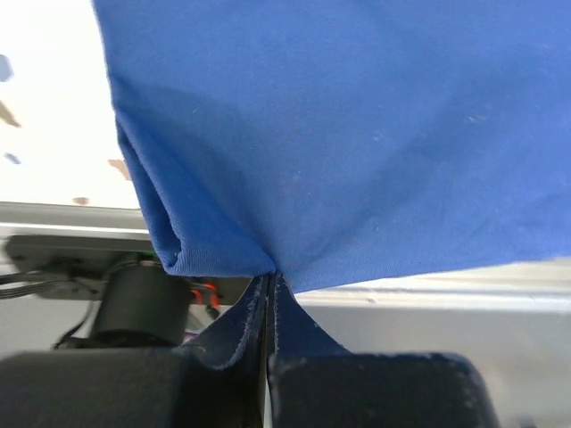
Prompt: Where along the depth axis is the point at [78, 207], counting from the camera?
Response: I'd estimate 229 mm.

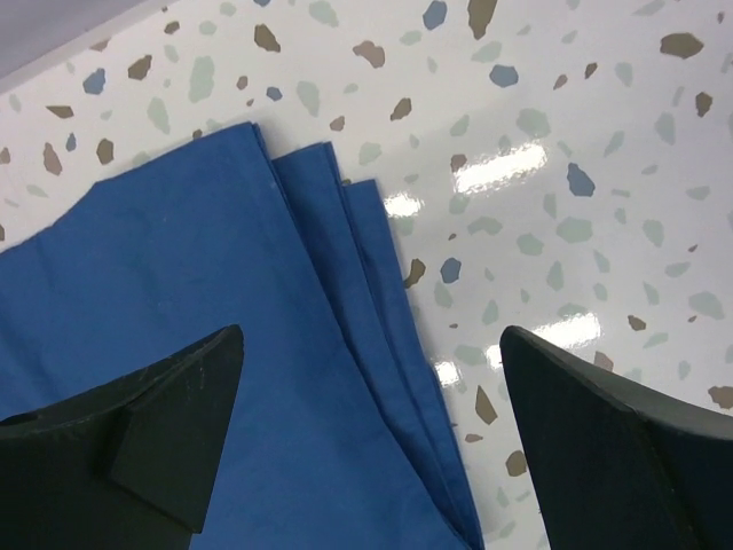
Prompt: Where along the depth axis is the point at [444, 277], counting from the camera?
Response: I'd estimate 277 mm.

